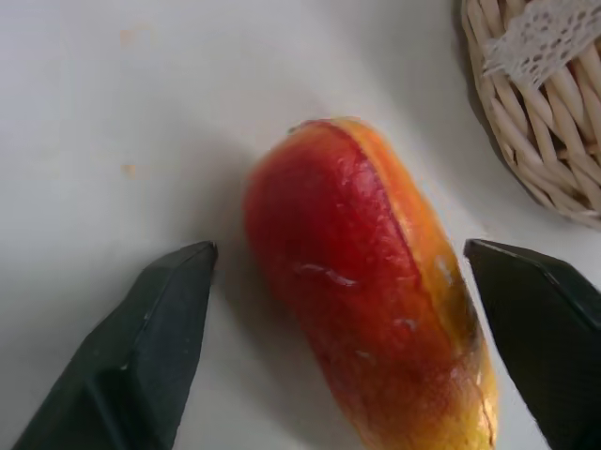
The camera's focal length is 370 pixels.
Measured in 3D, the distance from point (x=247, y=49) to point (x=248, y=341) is 89 mm.
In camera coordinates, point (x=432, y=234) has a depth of 83 mm.
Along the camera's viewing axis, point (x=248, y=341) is 102 mm out.
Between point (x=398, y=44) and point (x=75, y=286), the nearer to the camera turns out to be point (x=75, y=286).
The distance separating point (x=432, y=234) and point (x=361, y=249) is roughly 19 mm.
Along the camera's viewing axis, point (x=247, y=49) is 117 mm out.
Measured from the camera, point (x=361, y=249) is 76 mm away.
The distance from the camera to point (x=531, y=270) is 73 mm.
